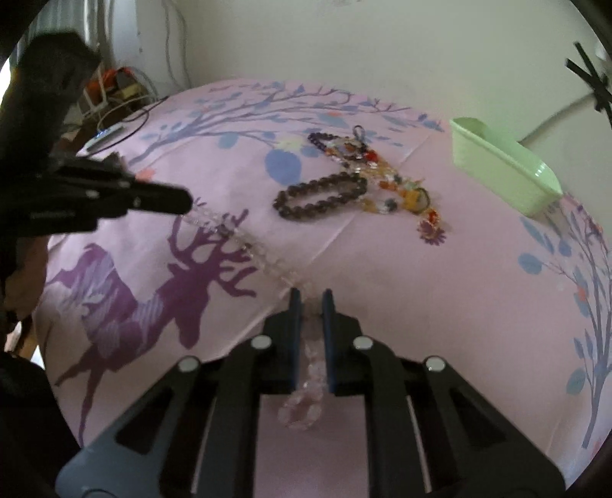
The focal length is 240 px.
(1) closest to cam between the green tray at pixel (504, 168) and the surface at (440, 394)?
Solution: surface at (440, 394)
(2) How far from the camera would you say the surface at (450, 356) is, in meters? No need to be exact. Number only.
Solution: 0.11
(3) camera to the surface at (232, 128) distance pls
Use meters. No need to be exact. Number only.
Solution: 0.28
(4) Does the pink tablecloth at pixel (420, 287) fall at a range of less than 0.3 metres from the camera? (Y/N)
Solution: Y.
(5) How far does the camera sit from the surface at (406, 259), in meters? No need to be exact. Number only.
Solution: 0.15
(6) The surface at (501, 251) is how far from the camera, in meters? No need to be exact. Number only.
Solution: 0.16
